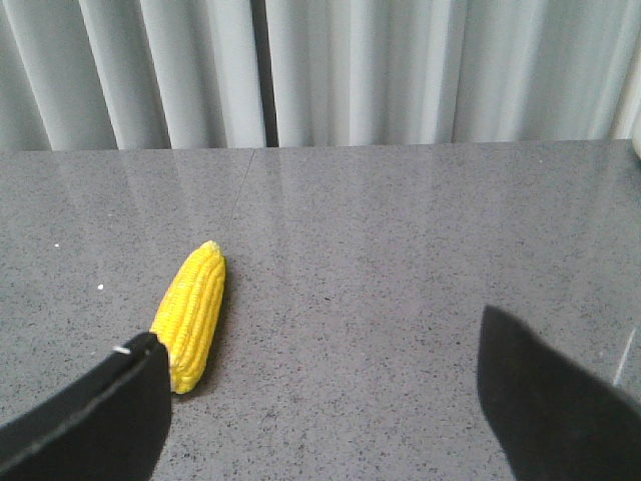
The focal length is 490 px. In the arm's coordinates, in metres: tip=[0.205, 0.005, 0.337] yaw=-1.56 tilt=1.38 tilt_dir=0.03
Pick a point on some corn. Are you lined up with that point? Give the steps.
Corn: at (185, 320)
Where the gripper would land if lowered straight down: below the picture
Gap right in the picture ≈ -0.125 m
Gap up in the picture ≈ 0.213 m
Picture right, in the arm's axes = (cos(yaw), sin(yaw)) = (cos(-1.56), sin(-1.56)) = (0.011, -1.000)
Picture up, in the arm's axes = (-sin(yaw), cos(yaw)) = (1.000, 0.011)
Move = gap right × picture right + gap up × picture up = -0.125 × (0.011, -1.000) + 0.213 × (1.000, 0.011) = (0.212, 0.127) m
Target = tip + move = (0.205, 0.005) + (0.212, 0.127) = (0.417, 0.132) m
Length of the move = √(0.212² + 0.127²) = 0.247 m
Lined up (within 0.02 m)? 0.247 ≥ 0.02, so no
